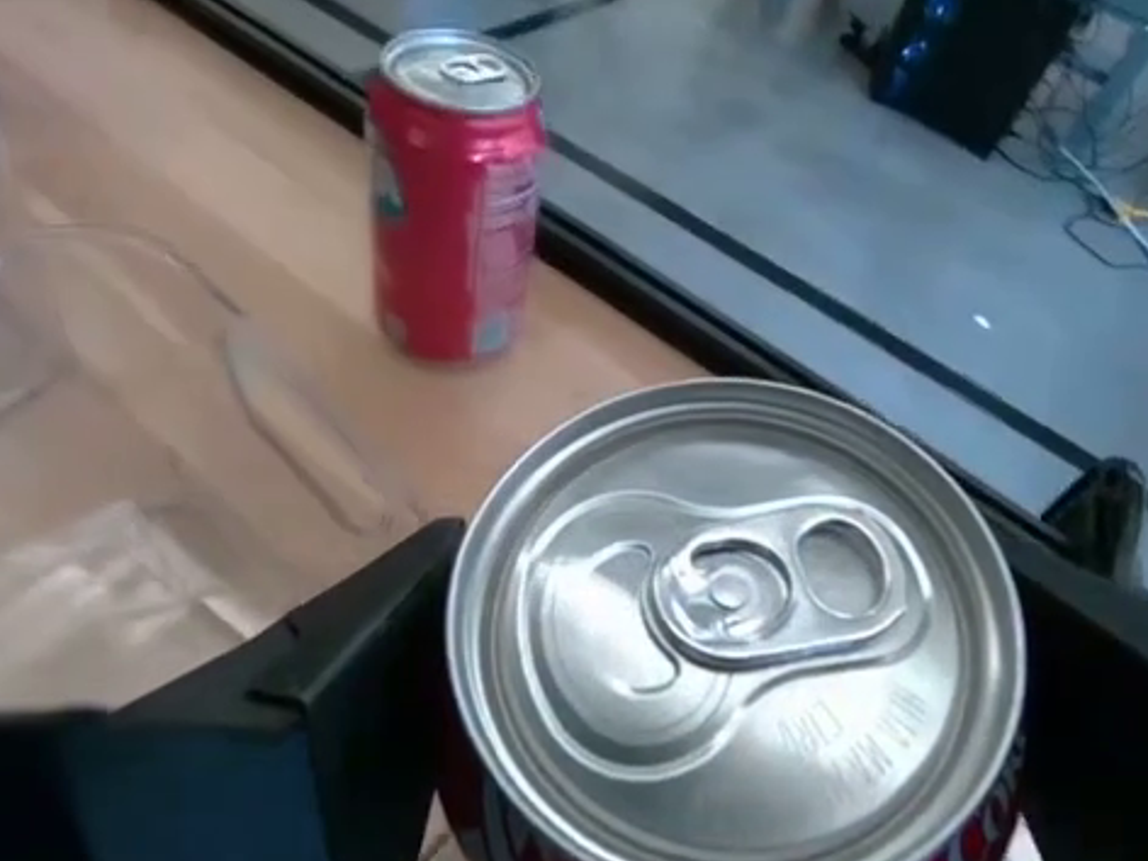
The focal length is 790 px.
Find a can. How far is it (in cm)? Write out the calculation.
Location: (735, 631)
Opposite edges: (449, 623), (1021, 627)
Span in pixels = sqrt((1021 - 449)^2 + (627 - 623)^2) = 572 px
Physical span ≈ 5.4 cm
Distance from the camera = focal length * physical span / span in pixels = 790 * 5.4 / 572 = 7.5 cm
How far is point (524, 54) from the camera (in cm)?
222.6
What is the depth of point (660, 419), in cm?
8.6
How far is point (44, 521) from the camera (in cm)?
26.8
